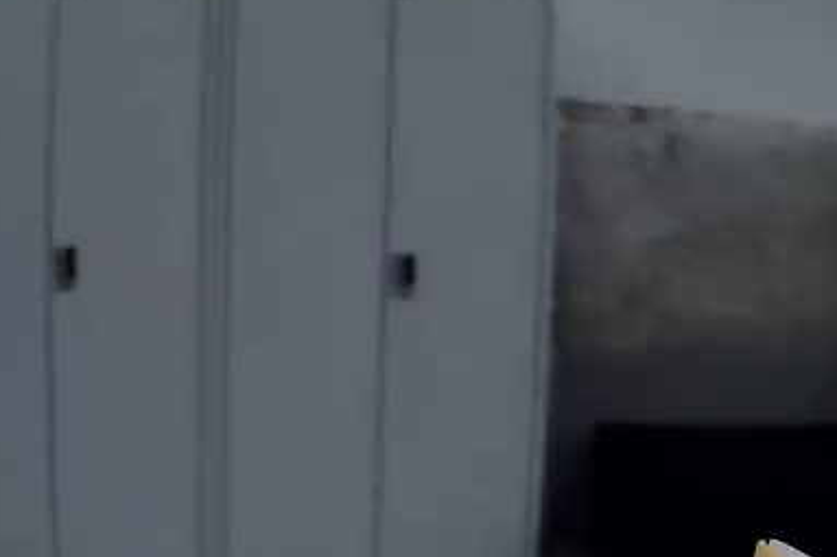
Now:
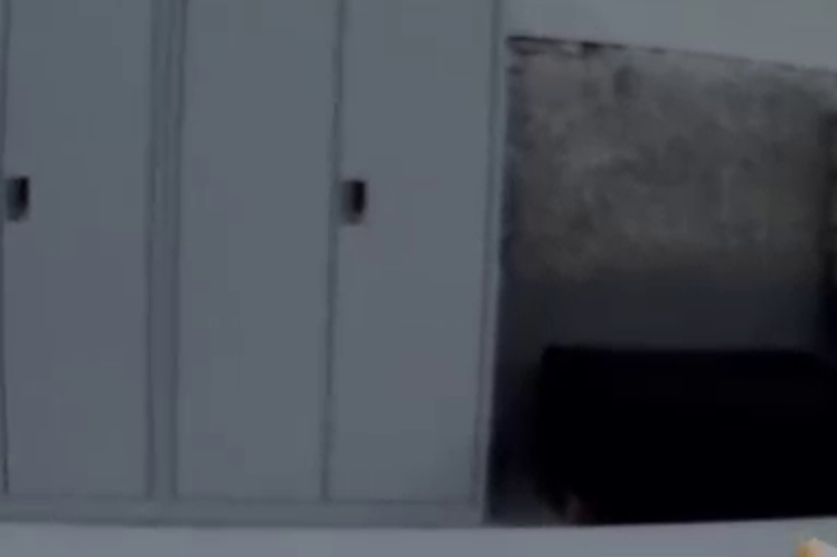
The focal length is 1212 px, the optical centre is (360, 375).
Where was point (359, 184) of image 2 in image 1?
[409, 257]
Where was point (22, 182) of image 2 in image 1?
[70, 251]
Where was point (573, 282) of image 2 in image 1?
[624, 353]
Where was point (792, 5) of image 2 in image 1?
out of view
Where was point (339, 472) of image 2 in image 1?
[389, 546]
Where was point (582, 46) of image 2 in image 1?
[632, 112]
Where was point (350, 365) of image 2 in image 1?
[400, 440]
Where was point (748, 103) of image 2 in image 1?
[799, 171]
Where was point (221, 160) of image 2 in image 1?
[272, 233]
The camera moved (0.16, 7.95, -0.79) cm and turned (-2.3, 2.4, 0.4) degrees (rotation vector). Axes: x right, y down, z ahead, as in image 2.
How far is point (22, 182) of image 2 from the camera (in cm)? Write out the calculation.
Match in image 1: (70, 251)
Lens distortion: too large to triangulate
Estimated depth ~ 344.6 cm
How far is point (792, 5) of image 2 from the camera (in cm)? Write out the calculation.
Match in image 1: out of view, so can't triangulate
Estimated depth ~ 393.8 cm
